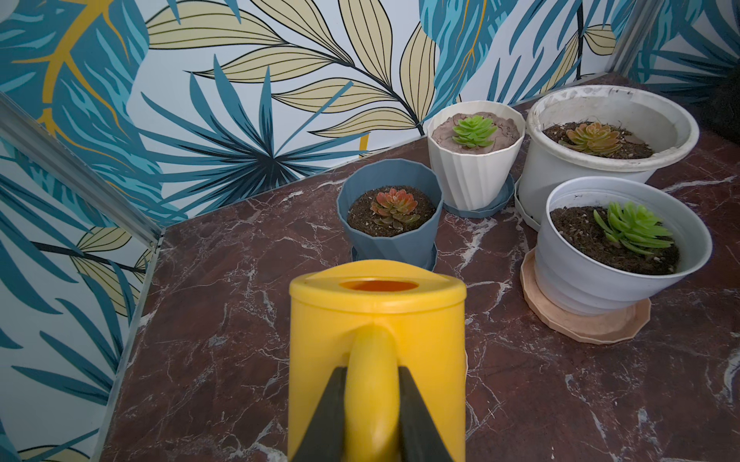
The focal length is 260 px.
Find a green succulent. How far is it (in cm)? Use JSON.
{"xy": [633, 228], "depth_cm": 26.3}
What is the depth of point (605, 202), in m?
0.313
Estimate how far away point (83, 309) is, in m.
0.417
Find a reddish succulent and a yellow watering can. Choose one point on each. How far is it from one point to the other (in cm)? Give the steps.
Reddish succulent: at (394, 204), depth ≈ 33.7 cm
Yellow watering can: at (376, 385), depth ≈ 7.3 cm
Difference in the image plane ≈ 7.8 cm
Depth difference = 33.7 - 7.3 = 26.4 cm
Distance = √(difference in the image plane² + depth difference²) = √(7.8² + 26.4²) = 27.5 cm
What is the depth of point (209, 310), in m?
0.421
